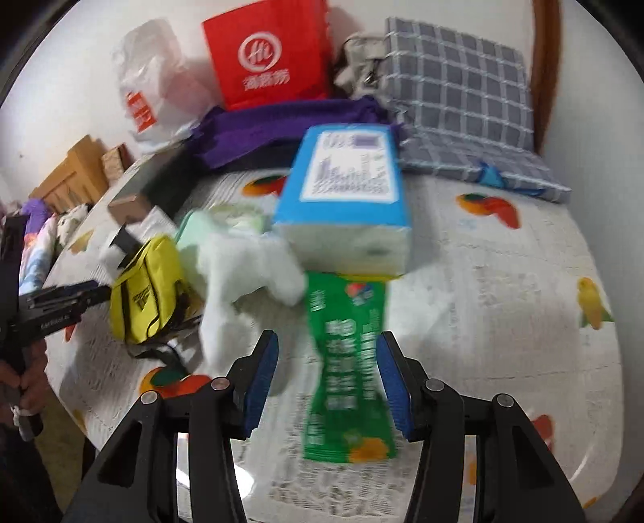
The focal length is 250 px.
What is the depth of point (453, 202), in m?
0.232
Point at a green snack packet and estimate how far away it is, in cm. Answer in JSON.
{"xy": [347, 422], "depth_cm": 12.9}
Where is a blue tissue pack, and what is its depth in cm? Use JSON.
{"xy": [341, 215], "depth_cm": 15.2}
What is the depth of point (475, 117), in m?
0.289
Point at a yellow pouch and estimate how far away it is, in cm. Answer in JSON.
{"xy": [151, 297], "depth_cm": 15.7}
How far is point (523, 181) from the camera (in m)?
0.226
